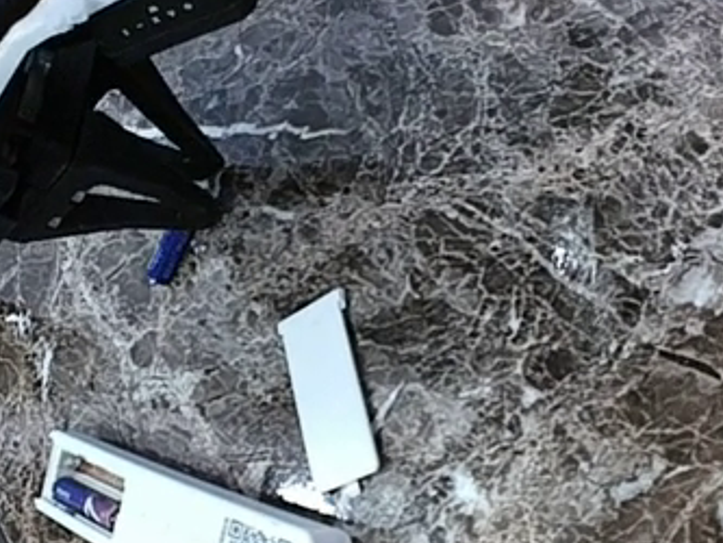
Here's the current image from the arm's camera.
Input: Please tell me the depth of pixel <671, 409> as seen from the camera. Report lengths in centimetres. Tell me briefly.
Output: The camera is separated from pixel <671, 409> by 16.8 centimetres.
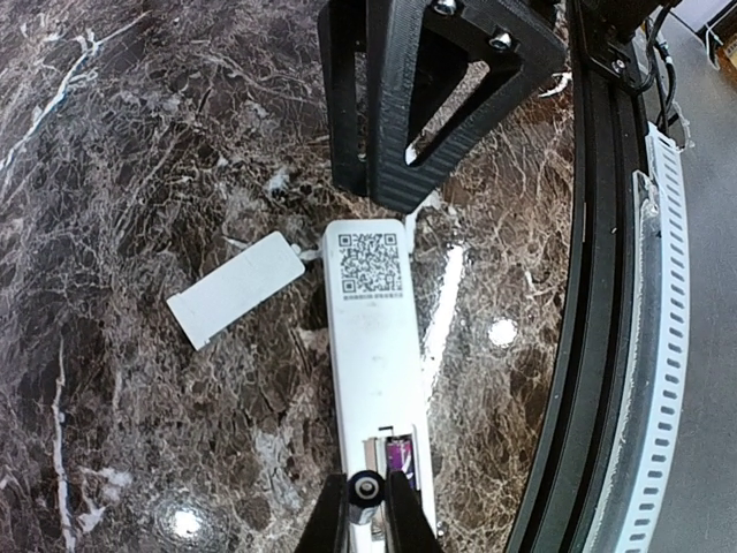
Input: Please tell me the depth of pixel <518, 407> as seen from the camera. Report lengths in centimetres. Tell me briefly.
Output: The camera is separated from pixel <518, 407> by 18.3 centimetres.
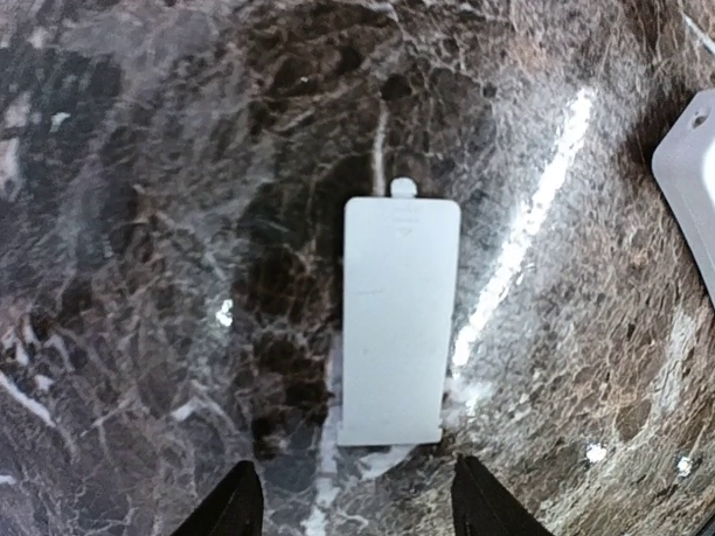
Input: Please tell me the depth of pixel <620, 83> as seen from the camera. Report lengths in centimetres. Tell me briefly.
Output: The camera is separated from pixel <620, 83> by 7.8 centimetres.
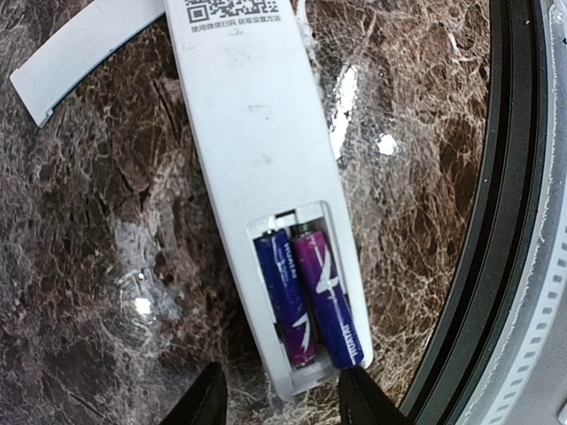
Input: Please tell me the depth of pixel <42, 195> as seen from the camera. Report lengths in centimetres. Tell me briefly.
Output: The camera is separated from pixel <42, 195> by 8.4 centimetres.
